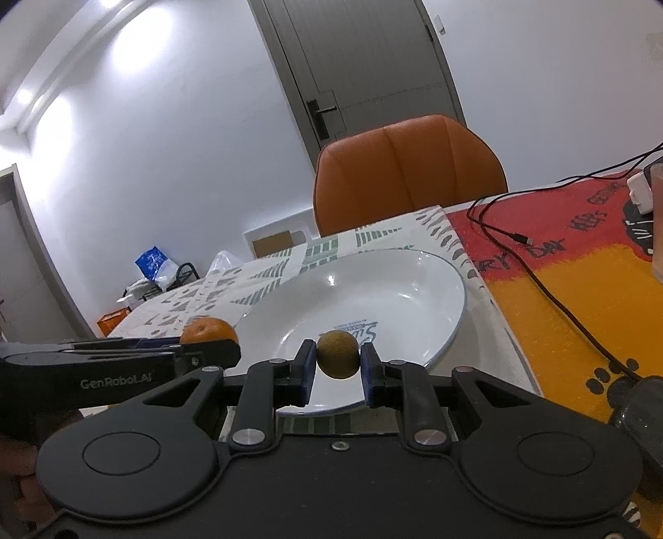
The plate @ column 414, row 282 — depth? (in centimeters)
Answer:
27.0 centimeters
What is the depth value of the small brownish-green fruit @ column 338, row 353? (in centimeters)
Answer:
12.8 centimeters
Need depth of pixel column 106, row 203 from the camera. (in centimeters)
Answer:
172.1 centimeters
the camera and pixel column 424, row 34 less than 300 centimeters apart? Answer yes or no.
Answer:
yes
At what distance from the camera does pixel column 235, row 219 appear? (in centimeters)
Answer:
176.0 centimeters
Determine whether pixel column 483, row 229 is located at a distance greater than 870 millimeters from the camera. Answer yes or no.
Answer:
no
